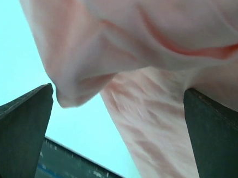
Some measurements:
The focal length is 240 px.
- The cloth near (195, 4): nearer than 0.12 m to the end effector's fingertips? Return JSON.
- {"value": true}
